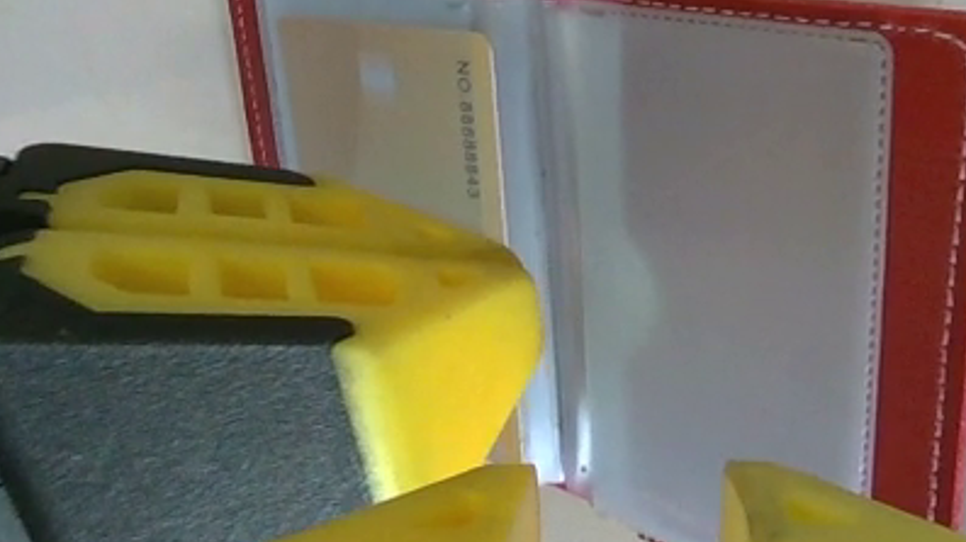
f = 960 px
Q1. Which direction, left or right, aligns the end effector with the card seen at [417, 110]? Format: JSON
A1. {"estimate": "left"}

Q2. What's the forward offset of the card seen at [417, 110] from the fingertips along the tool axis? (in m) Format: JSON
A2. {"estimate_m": 0.087}

